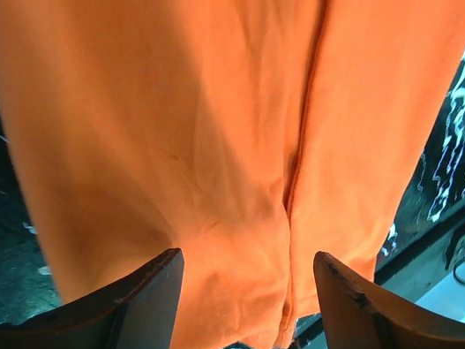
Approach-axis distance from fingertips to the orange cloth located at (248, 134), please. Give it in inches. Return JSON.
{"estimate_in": 1.4}

